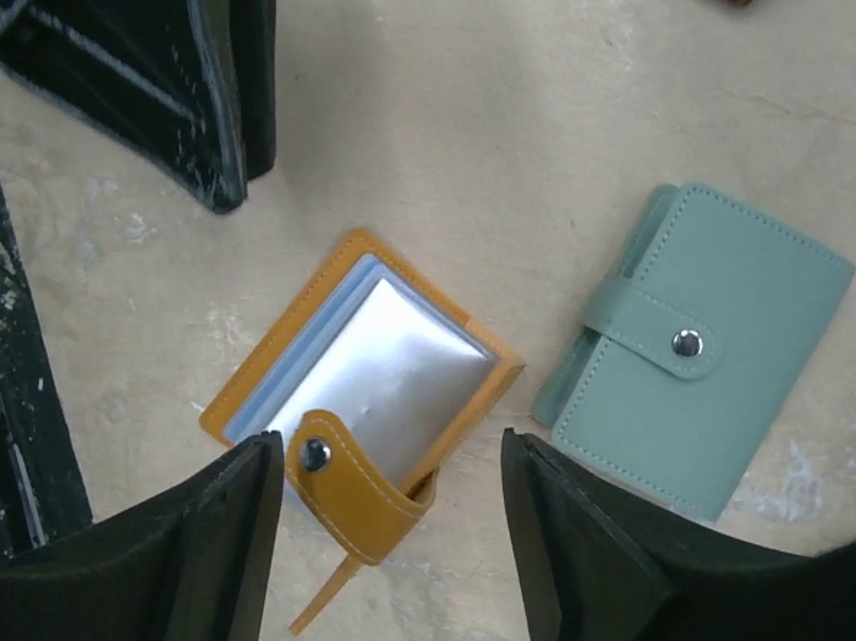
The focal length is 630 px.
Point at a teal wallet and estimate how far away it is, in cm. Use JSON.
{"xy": [710, 309], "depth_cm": 21.7}
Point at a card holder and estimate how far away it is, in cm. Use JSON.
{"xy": [378, 373], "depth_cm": 24.0}
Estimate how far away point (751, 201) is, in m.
0.24
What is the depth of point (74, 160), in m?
0.26
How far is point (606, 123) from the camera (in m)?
0.25
